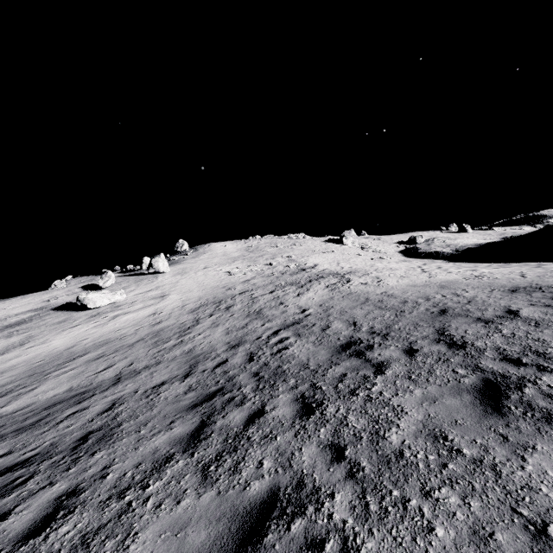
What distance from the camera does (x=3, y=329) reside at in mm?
21031

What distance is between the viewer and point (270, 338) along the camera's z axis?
35.8ft

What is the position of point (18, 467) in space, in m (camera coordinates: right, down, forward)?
(-5.19, 3.83, 5.56)

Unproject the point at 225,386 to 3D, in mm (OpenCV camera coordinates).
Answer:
(-1375, 2946, 7395)

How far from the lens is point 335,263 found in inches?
1405

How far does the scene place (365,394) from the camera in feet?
17.5

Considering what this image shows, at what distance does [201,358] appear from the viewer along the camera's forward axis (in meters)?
10.4

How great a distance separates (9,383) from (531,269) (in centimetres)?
3056

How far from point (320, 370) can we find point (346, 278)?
14.8m

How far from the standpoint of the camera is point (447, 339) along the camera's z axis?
723cm

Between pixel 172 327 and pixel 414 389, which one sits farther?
pixel 172 327

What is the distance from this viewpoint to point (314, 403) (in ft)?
17.8

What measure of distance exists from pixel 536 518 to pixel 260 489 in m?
2.82

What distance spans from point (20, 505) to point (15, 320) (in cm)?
2557

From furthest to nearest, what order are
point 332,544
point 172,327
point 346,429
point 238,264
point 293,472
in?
point 238,264 → point 172,327 → point 346,429 → point 293,472 → point 332,544

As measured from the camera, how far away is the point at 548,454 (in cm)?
315

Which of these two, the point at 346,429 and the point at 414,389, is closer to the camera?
the point at 346,429

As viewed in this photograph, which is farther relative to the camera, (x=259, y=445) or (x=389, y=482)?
(x=259, y=445)

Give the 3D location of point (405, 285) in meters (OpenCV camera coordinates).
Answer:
(7.49, 0.53, 16.03)

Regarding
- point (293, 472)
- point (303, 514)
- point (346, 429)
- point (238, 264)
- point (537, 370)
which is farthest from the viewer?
point (238, 264)

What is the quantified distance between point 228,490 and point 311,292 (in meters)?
14.7

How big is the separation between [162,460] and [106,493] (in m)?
0.83

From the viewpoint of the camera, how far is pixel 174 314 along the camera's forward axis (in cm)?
1869
